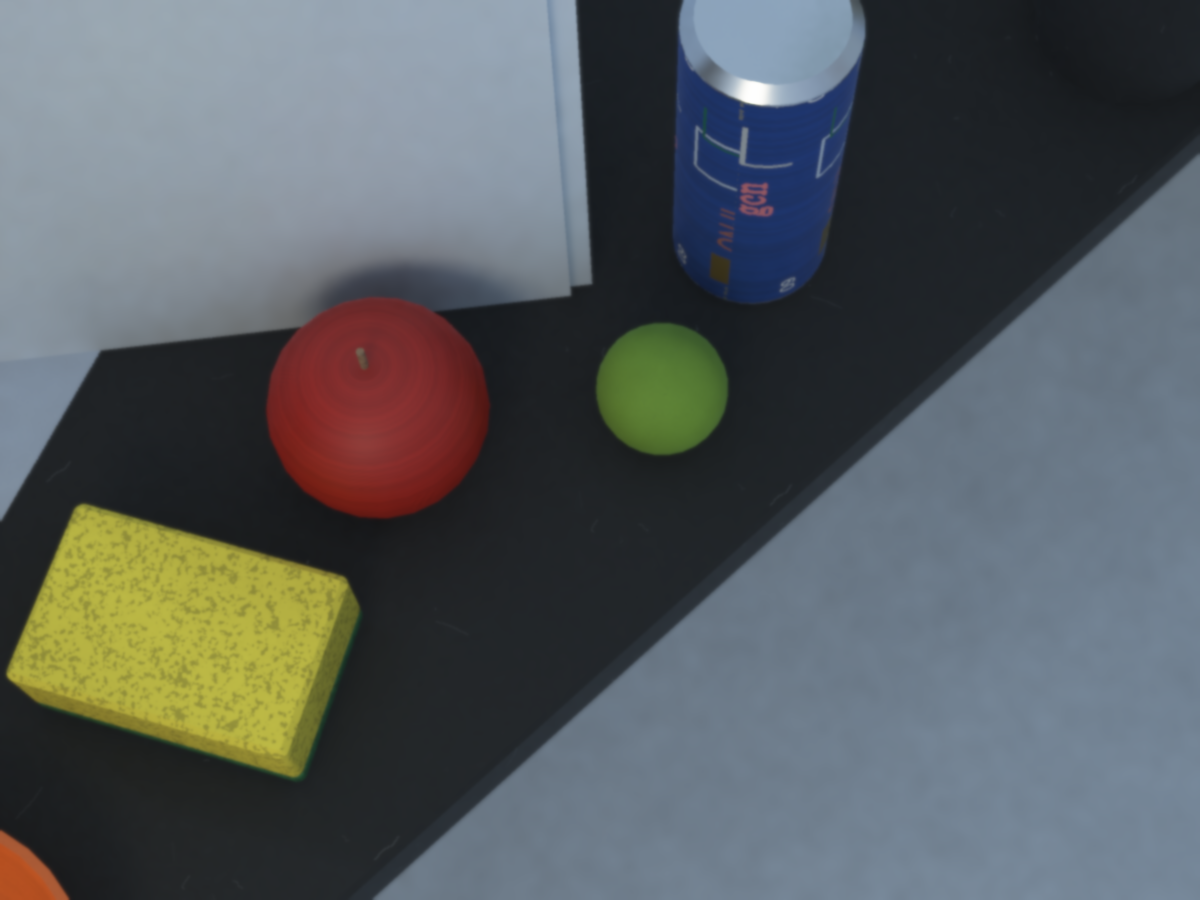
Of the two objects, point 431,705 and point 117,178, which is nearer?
point 117,178

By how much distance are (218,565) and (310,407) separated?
0.06 metres

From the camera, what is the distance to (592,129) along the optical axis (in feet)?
2.23

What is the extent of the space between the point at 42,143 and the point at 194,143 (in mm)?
41

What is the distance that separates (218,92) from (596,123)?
7.68 inches

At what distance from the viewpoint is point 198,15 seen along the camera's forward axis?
19.04 inches

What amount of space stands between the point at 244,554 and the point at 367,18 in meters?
0.18

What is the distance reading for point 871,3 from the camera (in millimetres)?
697

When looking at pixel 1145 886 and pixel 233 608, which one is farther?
pixel 1145 886

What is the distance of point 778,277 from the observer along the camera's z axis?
633 mm

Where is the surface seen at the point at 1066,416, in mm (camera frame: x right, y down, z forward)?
(340, -24, 1384)

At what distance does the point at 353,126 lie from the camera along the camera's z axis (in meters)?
0.54

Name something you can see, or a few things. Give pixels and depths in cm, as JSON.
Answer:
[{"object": "ball", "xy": [662, 388], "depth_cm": 59.7}, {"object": "can", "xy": [761, 139], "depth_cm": 54.9}]

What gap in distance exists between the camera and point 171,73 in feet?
1.66

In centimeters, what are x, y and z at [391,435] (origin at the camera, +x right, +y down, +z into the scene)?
(-6.3, -0.4, 57.4)

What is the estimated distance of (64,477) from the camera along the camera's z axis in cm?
63.5

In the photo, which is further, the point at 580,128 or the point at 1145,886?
the point at 1145,886

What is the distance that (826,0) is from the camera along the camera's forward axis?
21.24 inches
